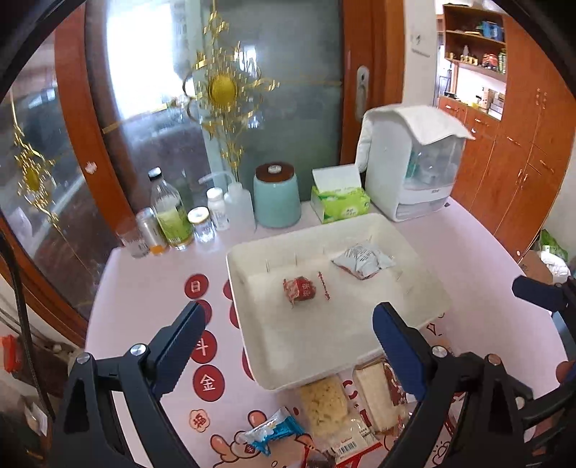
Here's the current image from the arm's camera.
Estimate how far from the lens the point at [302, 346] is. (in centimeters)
roughly 32.8 cm
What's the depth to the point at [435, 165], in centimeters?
roughly 44.4 cm
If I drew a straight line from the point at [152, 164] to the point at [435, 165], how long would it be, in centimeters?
roughly 70.0 cm
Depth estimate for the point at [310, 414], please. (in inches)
roughly 8.8 in
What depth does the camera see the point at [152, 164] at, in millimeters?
roughly 434 mm
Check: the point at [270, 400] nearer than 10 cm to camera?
no
